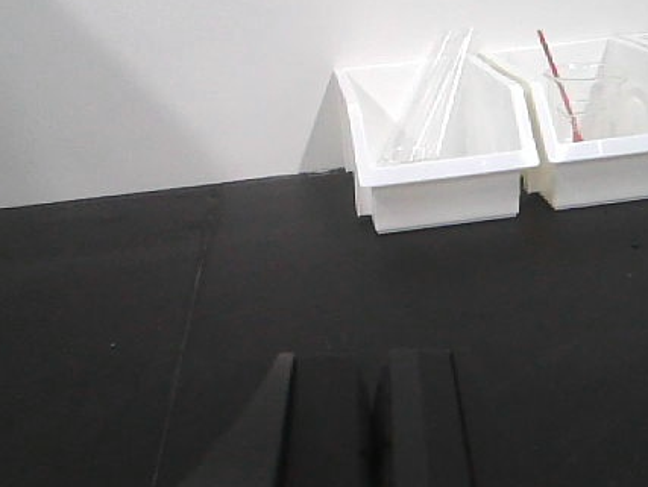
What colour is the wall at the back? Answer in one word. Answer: White
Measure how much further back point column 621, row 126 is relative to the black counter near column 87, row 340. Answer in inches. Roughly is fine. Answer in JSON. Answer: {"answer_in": 9}
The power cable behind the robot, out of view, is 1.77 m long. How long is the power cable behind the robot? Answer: The power cable is 1.77 m long.
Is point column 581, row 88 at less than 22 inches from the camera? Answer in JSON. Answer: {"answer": false}
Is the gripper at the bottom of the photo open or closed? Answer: The gripper looks nearly closed, with only a narrow gap between its fingers.
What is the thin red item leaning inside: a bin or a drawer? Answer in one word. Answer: Bin
